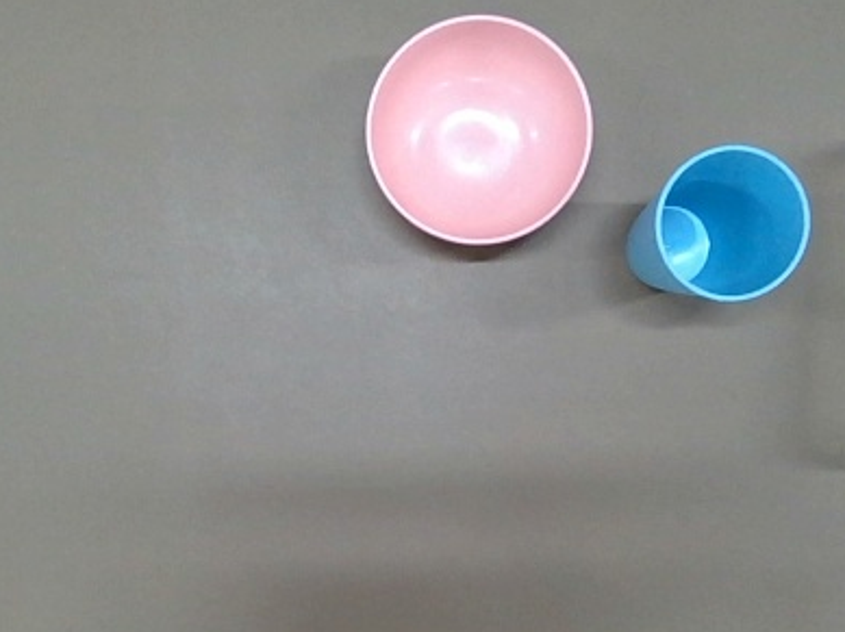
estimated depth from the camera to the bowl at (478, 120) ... 0.54 metres
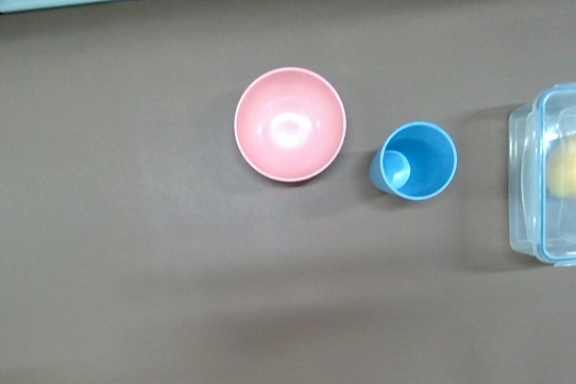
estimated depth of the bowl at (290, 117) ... 0.53 metres
